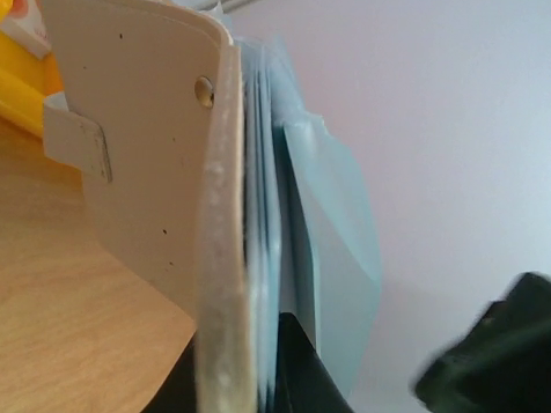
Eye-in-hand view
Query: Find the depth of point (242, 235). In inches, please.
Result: 3.0 in, roughly.
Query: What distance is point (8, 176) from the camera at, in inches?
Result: Point (8, 176) sits about 13.0 in away.
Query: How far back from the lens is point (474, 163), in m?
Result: Depth: 0.746 m.
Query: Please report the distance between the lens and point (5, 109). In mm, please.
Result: Roughly 305 mm from the viewpoint.
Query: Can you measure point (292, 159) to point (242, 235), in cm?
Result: 2.8 cm or so.
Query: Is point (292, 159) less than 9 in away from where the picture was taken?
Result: Yes.
